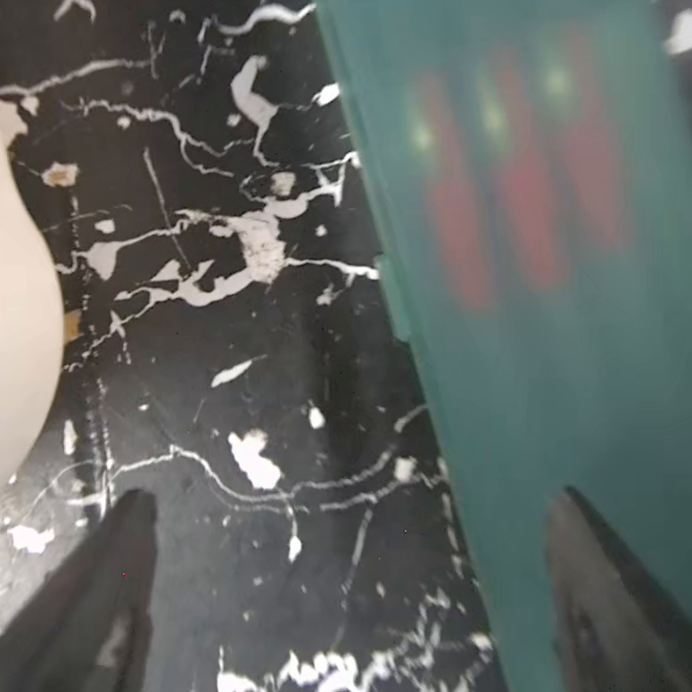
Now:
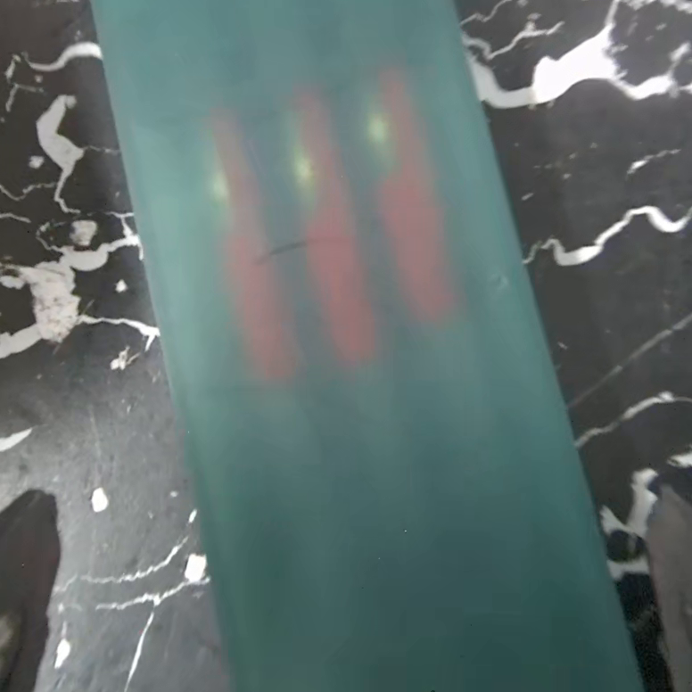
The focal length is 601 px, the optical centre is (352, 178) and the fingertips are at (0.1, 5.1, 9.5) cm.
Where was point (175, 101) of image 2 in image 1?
[393, 59]
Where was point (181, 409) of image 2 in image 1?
[410, 328]
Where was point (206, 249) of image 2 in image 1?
[417, 190]
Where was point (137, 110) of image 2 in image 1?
[364, 66]
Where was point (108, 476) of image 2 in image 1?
[322, 397]
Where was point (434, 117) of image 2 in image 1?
[622, 68]
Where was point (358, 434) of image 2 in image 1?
[563, 342]
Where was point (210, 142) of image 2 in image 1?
[415, 96]
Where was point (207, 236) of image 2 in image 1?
[417, 180]
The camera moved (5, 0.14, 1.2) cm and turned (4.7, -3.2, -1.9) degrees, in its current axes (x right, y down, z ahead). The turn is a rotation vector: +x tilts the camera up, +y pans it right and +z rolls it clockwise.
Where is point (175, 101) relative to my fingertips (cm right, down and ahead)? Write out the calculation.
Match in image 1: (393, 59)
Lens distortion: small
Corrected for the turn = (393, 59) rotated by (-4.7, 3.2, 1.9) degrees = (429, 111)
Shift in x = 429 - 175 = 254 px
Pixels from centre = 429 - 352 = 77 px
Depth = (focal length * move right - pixels from centre * move ahead) / shift = (601 * 5 - 77 * 1.2) / 254 = (3005 - 92.4) / 254 = 2912.6 / 254 = 11.5 cm
Right of the camera = (x - centre x) * depth / focal length = (175 - 352) * 11.5 / 601 = -3.4 cm
Down from the camera = (y - centre y) * depth / focal length = (101 - 178) * 11.5 / 601 = -1.5 cm
From the fingertips = (right, down, depth) - fingertips = (-3.4, -1.5, 11.5) - (0.1, 5.1, 9.5) = (-3.5, -6.6, 2.0) cm
Would closing now pinch that exact spot? no
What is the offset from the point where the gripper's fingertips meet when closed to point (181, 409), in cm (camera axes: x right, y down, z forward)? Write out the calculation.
Match in image 1: (410, 328)
Lens distortion: small
Corrected for the turn = (410, 328) rotated by (-4.7, 3.2, 1.9) degrees = (440, 385)
Shift in x = 440 - 181 = 259 px
Pixels from centre = 440 - 352 = 88 px
Depth = (focal length * move right - pixels from centre * move ahead) / shift = (601 * 5 - 88 * 1.2) / 259 = (3005 - 105.6) / 259 = 2899.4 / 259 = 11.2 cm
Right of the camera ≈ -3.2 cm
Down from the camera ≈ 4.0 cm
From the fingertips = (right, down, depth) - fingertips = (-3.2, 4.0, 11.2) - (0.1, 5.1, 9.5) = (-3.3, -1.1, 1.7) cm
Would closing now pinch that exact spot? no
